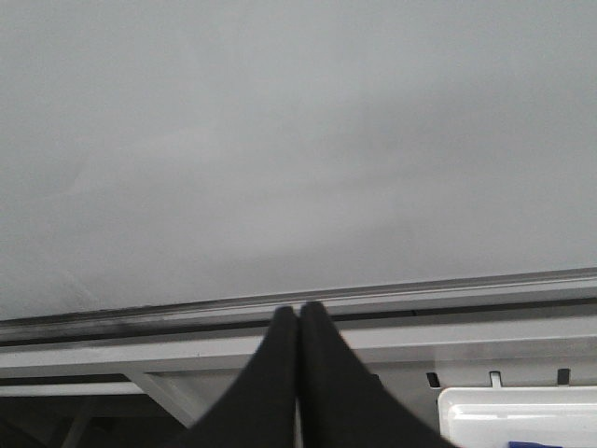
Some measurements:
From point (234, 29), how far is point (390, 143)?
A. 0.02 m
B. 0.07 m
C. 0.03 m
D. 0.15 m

B

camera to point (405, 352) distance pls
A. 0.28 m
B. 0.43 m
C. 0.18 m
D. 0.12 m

A

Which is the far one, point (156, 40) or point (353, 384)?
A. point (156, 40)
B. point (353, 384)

A

